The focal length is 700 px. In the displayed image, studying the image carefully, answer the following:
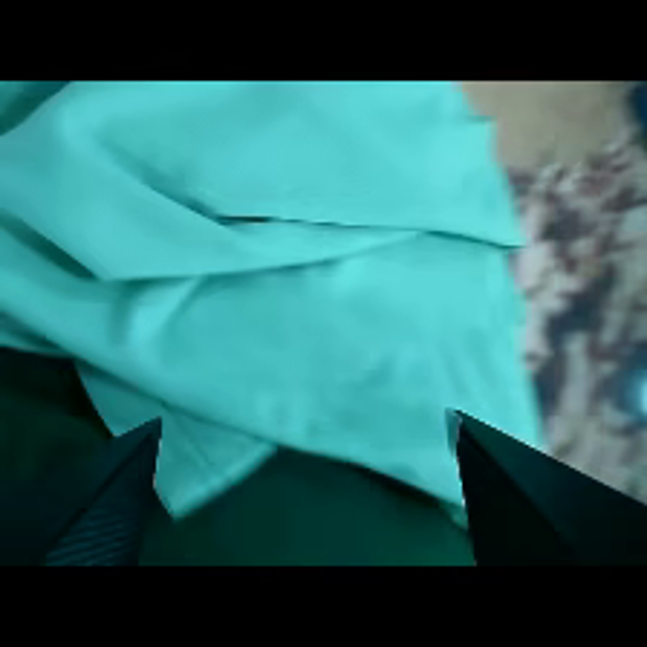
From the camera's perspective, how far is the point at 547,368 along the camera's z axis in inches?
14.59

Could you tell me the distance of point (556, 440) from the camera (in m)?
0.376

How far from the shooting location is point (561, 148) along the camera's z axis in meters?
0.367

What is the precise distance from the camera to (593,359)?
38.2 centimetres

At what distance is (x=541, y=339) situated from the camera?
36.8cm

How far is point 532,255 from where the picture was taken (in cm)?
36.3

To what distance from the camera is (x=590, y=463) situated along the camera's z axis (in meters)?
0.386

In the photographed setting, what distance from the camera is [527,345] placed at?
365mm

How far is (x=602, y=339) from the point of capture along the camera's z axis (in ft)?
1.257
